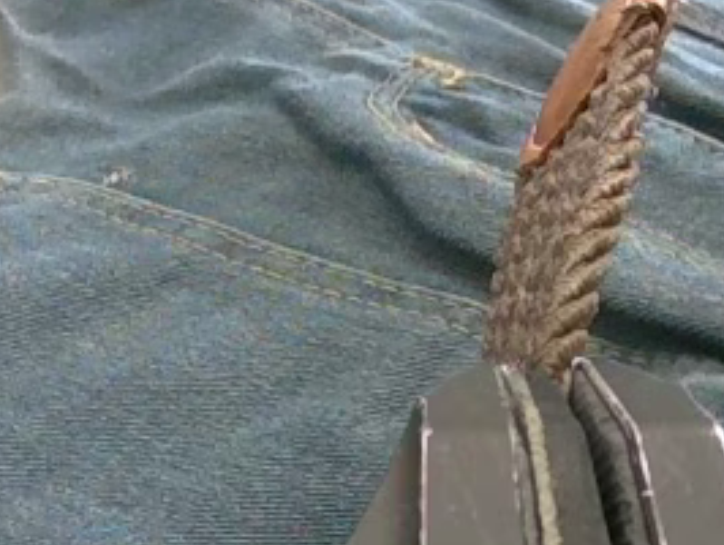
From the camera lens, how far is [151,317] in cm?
21.8

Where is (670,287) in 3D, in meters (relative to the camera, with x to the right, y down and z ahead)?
(0.060, 0.003, 0.202)

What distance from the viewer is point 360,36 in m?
0.300

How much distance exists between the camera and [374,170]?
247mm

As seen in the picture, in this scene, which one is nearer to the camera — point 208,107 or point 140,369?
point 140,369

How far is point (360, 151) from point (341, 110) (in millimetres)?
17

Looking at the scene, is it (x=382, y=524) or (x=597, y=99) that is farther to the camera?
(x=597, y=99)

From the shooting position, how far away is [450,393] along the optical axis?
80 mm

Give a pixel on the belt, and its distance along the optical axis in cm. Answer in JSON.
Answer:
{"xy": [570, 194], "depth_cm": 11.6}

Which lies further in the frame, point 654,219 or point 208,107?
point 208,107

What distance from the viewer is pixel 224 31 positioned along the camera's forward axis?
308 millimetres

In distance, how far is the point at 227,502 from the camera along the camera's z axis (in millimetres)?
177

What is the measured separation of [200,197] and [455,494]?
19.2 centimetres

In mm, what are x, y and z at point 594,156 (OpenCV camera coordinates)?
(25, -13, 116)

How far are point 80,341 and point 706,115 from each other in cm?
15.4

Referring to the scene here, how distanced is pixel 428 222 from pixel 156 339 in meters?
0.061

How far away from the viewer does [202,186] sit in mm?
254

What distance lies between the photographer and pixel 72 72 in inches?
11.91
